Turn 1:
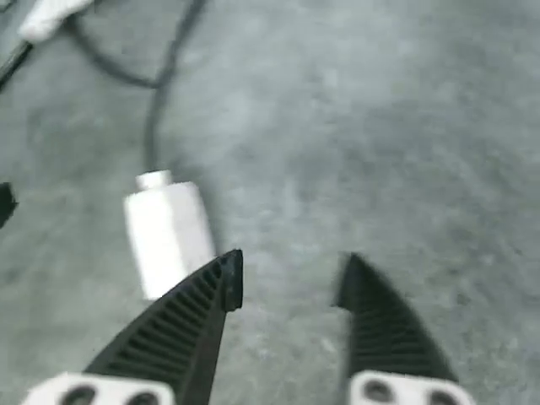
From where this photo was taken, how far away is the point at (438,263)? 20.0 cm.
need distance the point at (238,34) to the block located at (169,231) 10.2 cm.
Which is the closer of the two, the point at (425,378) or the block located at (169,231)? The point at (425,378).
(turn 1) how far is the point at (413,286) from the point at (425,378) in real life 13.1 cm.
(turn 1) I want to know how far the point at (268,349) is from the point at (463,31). 19.0 cm.
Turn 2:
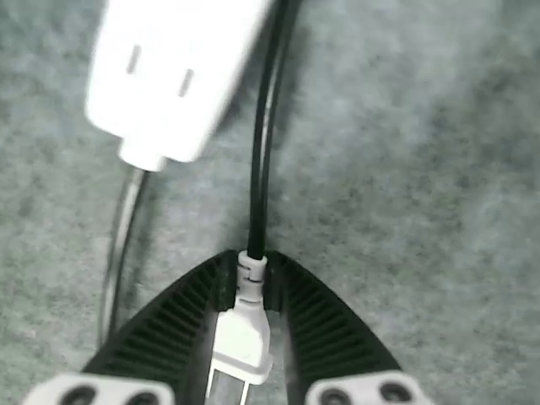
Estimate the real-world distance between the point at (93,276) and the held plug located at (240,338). 5.4 cm.
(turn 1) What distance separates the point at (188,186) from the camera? 19.4 cm.
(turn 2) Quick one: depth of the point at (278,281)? 11.4 cm.
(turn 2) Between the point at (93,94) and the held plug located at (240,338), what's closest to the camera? The point at (93,94).
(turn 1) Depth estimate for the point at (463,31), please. 18.9 cm.
